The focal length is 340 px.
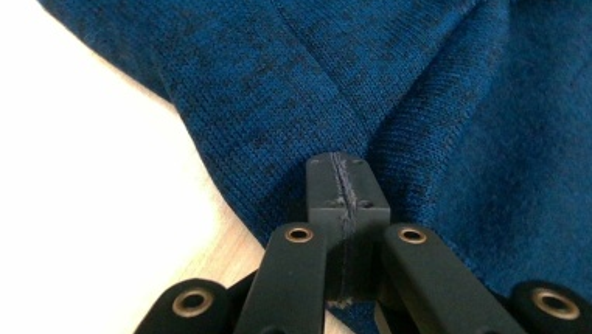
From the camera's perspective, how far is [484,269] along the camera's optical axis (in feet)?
0.343

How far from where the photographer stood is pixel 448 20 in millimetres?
125

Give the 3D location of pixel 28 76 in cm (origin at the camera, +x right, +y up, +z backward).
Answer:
(-9.2, 3.1, -11.7)

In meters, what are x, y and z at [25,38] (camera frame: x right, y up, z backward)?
(-0.095, 0.045, -0.119)

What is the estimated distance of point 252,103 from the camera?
0.097 metres

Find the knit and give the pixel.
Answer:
[479,114]

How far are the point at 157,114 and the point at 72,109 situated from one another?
31mm

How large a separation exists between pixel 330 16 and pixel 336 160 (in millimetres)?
55

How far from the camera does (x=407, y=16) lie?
0.405 feet

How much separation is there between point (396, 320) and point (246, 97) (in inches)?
2.71

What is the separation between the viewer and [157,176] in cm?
11.6

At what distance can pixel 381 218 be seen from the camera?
77mm

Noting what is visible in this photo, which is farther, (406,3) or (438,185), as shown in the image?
(406,3)

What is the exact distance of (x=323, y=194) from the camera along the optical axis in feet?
0.267

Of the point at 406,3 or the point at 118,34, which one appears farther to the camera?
the point at 406,3

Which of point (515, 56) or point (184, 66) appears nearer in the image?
point (184, 66)

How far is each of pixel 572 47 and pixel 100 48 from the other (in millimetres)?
185

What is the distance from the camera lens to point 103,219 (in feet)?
0.367
